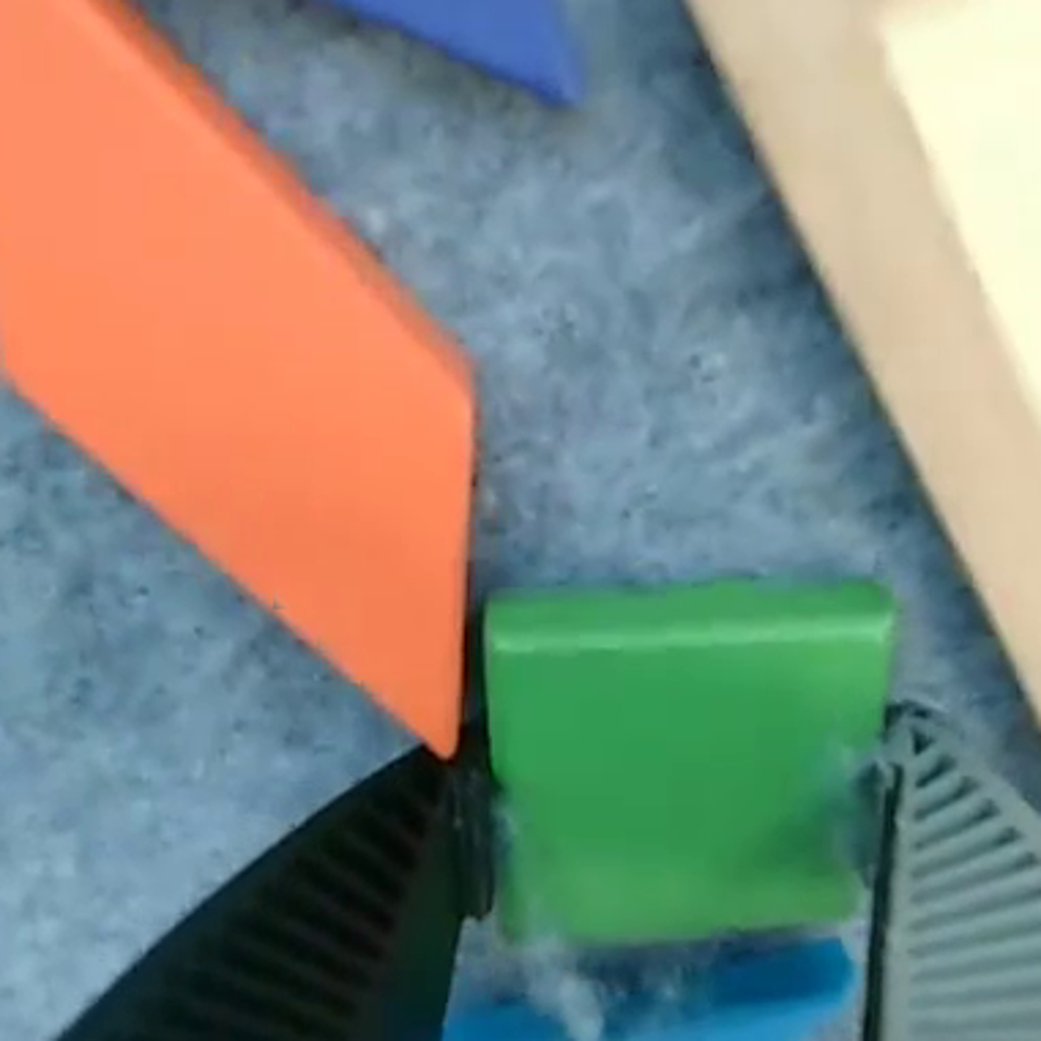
> How much is the width of the green square? Reply in plain English.
Close to 0.032 metres.
> For the log: distance between the green square at [678, 730] and the orange parallelogram at [187, 312]? Reply in plain English.
0.051 metres or so.
